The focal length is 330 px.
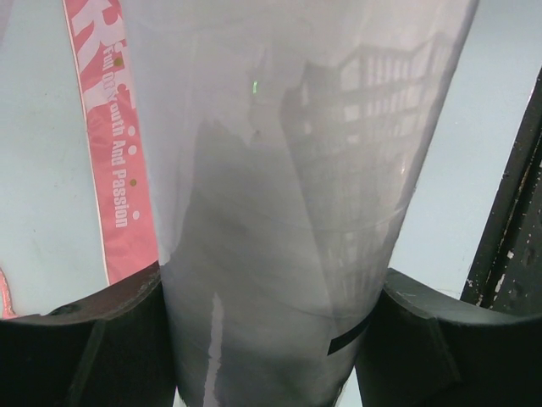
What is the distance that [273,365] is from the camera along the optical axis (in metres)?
0.08

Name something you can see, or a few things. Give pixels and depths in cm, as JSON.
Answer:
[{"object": "tube", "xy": [288, 170], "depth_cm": 6.0}]

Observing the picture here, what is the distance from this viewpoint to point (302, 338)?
7.9 cm

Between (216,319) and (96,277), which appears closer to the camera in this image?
(216,319)

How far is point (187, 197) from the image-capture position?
6.7cm

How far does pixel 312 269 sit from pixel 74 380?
48mm

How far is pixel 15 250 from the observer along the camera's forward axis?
0.46 m

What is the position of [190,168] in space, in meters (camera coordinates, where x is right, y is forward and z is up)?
(-0.016, 0.064, 0.007)

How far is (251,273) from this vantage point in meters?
0.07

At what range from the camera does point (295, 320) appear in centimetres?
7.6

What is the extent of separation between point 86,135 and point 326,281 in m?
0.45

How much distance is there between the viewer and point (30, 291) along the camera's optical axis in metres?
0.45

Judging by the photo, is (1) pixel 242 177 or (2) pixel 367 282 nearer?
(1) pixel 242 177

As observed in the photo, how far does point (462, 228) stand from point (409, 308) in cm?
24.3

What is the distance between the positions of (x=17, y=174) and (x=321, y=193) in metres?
0.56

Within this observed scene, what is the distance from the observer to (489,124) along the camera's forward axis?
0.28m

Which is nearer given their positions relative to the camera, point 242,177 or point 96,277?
point 242,177

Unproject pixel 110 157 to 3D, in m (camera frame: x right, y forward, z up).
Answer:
(-0.198, 0.399, 0.059)
